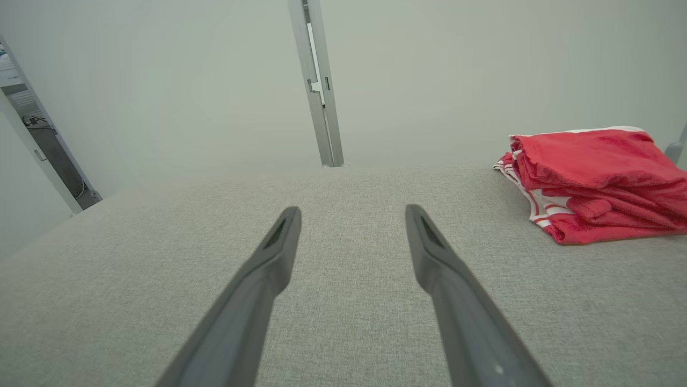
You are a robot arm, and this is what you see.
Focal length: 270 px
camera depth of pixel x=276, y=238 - 9.5 centimetres
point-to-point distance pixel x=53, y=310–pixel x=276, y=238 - 38.4 centimetres
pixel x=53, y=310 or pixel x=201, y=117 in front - pixel x=53, y=310
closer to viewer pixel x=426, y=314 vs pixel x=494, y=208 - pixel x=426, y=314
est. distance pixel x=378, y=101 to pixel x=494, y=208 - 52.3 centimetres
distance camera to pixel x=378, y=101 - 75.4 centimetres
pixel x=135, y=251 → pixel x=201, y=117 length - 63.1 centimetres
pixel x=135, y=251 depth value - 35.5 centimetres
